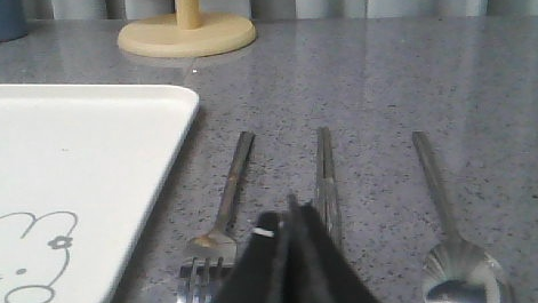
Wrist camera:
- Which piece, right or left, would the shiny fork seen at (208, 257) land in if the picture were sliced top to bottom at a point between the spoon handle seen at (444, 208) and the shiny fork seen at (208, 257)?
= left
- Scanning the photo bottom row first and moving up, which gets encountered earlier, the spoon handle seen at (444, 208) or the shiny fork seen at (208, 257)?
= the shiny fork
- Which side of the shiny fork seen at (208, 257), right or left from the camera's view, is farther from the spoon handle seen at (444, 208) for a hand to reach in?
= left
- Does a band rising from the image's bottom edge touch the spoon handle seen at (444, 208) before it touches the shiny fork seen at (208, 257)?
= no
